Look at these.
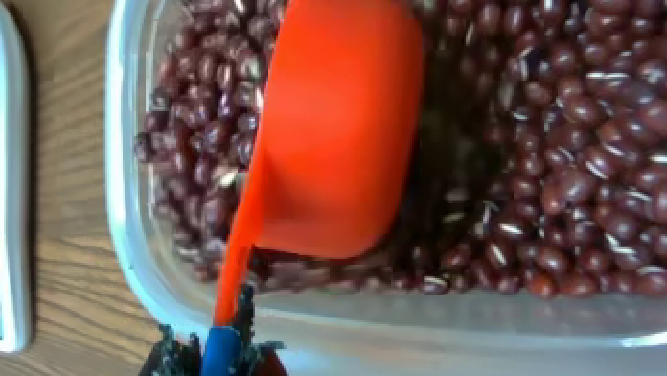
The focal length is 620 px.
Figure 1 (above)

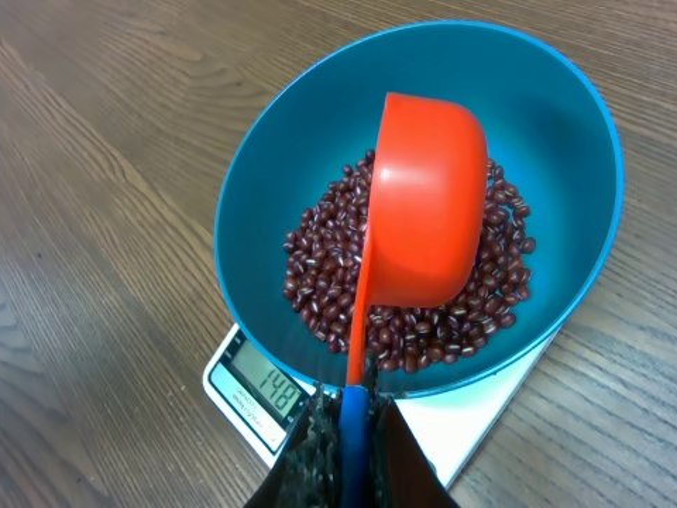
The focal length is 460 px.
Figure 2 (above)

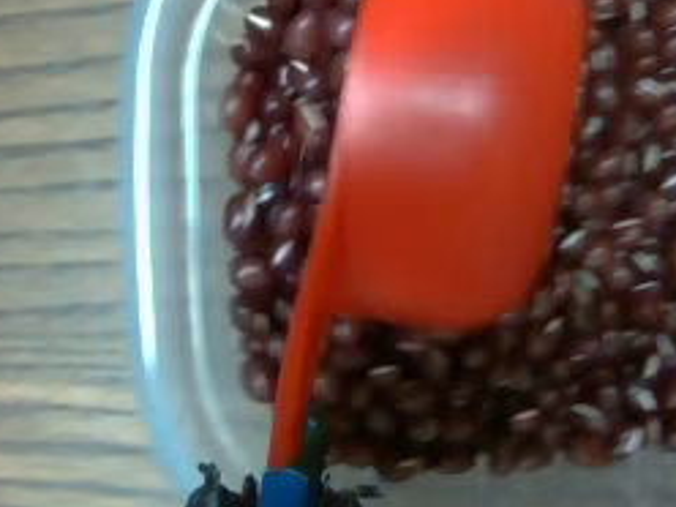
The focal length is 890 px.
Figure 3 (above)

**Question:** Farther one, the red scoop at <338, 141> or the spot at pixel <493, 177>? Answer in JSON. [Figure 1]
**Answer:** {"value": "spot at pixel <493, 177>"}

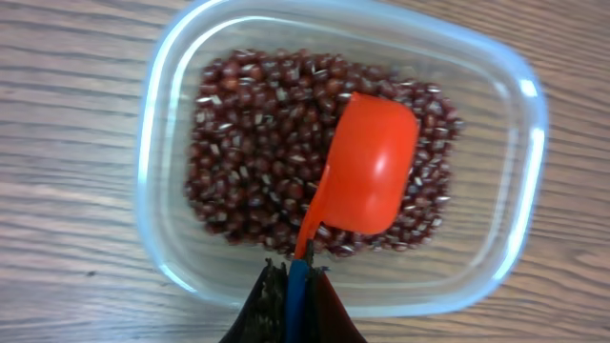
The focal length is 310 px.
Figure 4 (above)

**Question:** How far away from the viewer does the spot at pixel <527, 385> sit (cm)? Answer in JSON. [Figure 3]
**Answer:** {"value_cm": 16.1}

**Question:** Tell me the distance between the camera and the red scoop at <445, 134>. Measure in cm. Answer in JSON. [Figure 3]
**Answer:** {"value_cm": 12.2}

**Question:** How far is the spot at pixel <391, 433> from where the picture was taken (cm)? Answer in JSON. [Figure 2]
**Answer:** {"value_cm": 7.2}

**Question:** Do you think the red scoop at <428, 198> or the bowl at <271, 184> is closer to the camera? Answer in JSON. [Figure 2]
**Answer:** {"value": "red scoop"}

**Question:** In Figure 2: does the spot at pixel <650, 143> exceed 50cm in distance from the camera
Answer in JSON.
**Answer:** {"value": false}

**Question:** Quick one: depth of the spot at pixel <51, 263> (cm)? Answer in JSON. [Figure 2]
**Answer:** {"value_cm": 41.6}

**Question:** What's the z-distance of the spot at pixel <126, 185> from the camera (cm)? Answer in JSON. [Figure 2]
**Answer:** {"value_cm": 41.8}

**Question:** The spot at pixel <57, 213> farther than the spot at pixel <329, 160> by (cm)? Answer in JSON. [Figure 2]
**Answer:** {"value_cm": 18.0}

